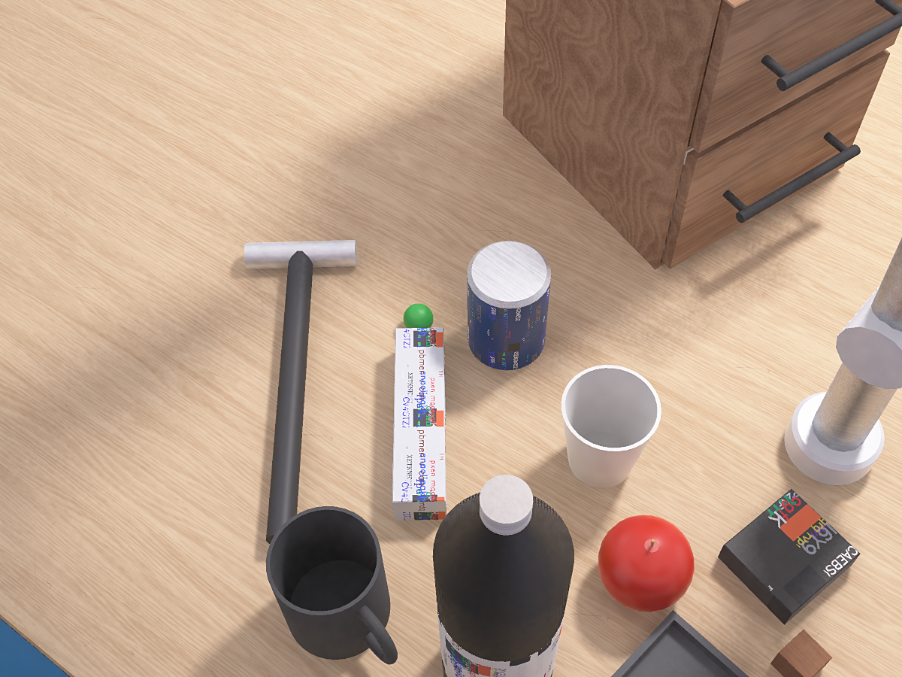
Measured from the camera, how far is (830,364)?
39.90 inches

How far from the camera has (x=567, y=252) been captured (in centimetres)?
109.4

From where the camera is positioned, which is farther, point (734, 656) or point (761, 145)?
point (761, 145)

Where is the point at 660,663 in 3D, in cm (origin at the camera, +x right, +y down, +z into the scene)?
(16.7, 25.9, 85.8)

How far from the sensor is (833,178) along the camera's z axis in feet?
3.74

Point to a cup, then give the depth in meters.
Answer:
(607, 422), 0.962 meters

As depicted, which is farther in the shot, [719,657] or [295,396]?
[295,396]

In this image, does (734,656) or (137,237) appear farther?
(137,237)

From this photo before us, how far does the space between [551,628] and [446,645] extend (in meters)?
0.09

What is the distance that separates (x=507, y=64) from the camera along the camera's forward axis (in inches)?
44.64

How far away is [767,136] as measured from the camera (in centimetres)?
98.6

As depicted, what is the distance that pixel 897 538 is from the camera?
91.6cm

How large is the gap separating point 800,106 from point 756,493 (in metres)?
0.35

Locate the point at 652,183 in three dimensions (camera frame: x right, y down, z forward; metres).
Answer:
(0.188, -0.145, 1.005)

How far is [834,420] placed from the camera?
2.935 ft

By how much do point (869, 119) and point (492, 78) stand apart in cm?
42.0

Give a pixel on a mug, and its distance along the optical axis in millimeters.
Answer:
[331,578], 903 millimeters

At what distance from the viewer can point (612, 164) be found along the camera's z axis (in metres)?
1.05

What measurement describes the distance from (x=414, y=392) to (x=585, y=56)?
0.35 meters
